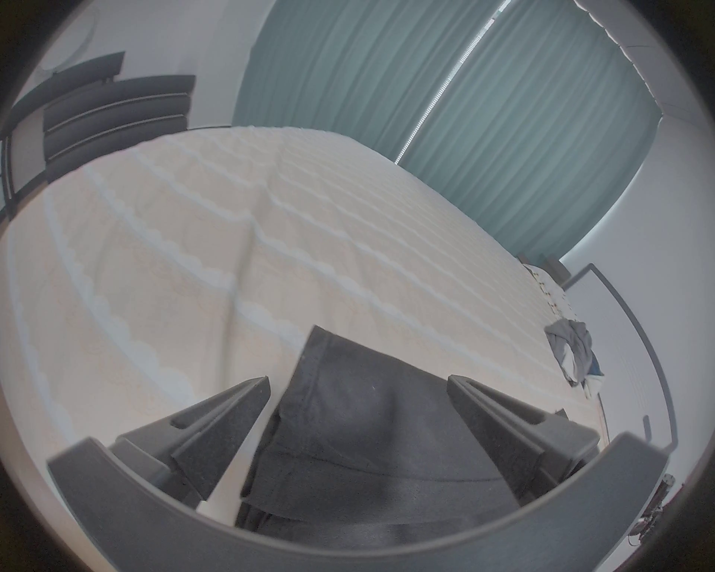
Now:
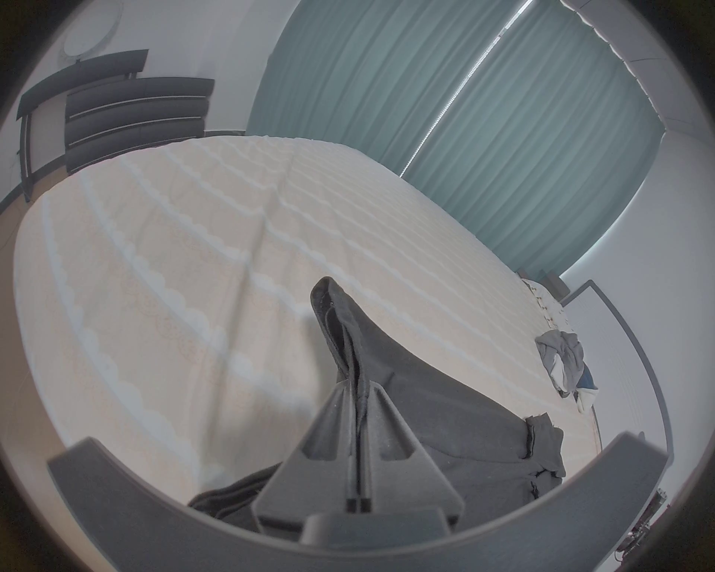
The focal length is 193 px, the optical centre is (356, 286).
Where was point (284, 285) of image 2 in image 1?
[287, 315]
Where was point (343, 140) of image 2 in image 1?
[334, 129]
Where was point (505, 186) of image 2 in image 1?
[504, 171]
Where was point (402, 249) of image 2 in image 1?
[415, 247]
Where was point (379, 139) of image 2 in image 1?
[372, 126]
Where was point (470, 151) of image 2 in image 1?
[467, 135]
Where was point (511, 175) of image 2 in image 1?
[510, 159]
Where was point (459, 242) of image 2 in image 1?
[464, 231]
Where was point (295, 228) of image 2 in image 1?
[292, 233]
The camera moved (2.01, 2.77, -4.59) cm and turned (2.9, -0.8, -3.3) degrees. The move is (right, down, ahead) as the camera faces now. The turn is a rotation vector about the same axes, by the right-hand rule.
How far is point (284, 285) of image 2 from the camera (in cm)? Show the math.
Same point in image 1: (287, 315)
Lens distortion: small
With the camera's turn undone = (287, 315) rotated by (-2.9, 0.8, 3.3) degrees = (288, 321)
Parallax in y = 321 − 285 = 36 px
Pixels from centre = 321 − 286 = 35 px
Depth = (focal length × move down − pixels from centre × move ahead) ÷ parallax = (193 × 2.77 − 35 × (-4.59)) ÷ 36 = (534.61 − (-160.65)) ÷ 36 = 695.26 ÷ 36 = 19.3 cm
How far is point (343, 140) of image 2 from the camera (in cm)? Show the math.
Same point in image 1: (334, 129)
Lens distortion: too large to triangulate
Depth ≈ 136.6 cm
